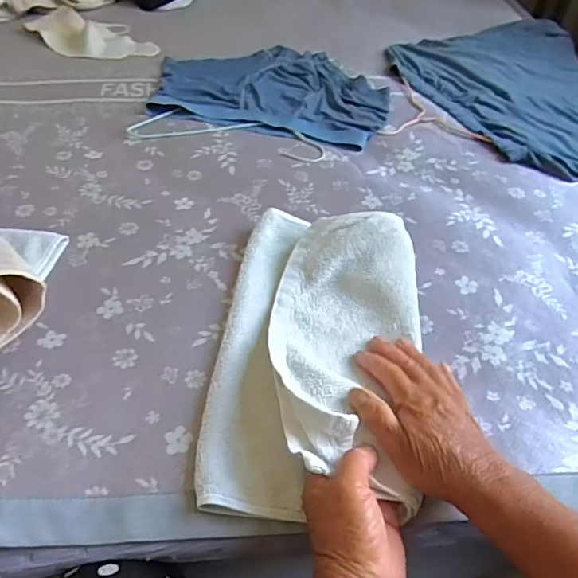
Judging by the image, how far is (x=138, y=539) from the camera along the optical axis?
389 millimetres

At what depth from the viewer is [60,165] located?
2.173 ft

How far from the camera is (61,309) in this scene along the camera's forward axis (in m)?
0.508

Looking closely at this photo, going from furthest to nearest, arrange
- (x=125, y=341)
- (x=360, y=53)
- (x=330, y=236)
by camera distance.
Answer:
(x=360, y=53) → (x=330, y=236) → (x=125, y=341)

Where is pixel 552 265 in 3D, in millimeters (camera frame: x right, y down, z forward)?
(296, -26, 579)

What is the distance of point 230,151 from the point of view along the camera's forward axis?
2.297ft

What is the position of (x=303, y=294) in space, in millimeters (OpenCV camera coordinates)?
(15, 5, 521)

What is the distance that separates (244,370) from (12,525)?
20.8cm

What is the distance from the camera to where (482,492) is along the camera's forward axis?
34.8 centimetres

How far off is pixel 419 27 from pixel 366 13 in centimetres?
11.9

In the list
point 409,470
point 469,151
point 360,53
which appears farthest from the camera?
point 360,53

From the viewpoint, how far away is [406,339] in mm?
492

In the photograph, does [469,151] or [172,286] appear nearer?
[172,286]

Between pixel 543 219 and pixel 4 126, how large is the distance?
2.383ft

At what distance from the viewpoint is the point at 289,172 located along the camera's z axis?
0.674 m

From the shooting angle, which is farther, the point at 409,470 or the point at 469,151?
the point at 469,151

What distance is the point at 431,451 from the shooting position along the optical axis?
14.69 inches

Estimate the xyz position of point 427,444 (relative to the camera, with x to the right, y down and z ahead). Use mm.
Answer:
(101, 114, 376)

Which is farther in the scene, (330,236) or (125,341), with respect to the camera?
(330,236)

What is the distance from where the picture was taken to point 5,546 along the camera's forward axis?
1.214 ft

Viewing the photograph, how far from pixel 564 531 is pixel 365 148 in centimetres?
53.7

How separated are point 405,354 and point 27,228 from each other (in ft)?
1.432

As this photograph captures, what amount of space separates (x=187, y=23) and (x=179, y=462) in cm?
90.0
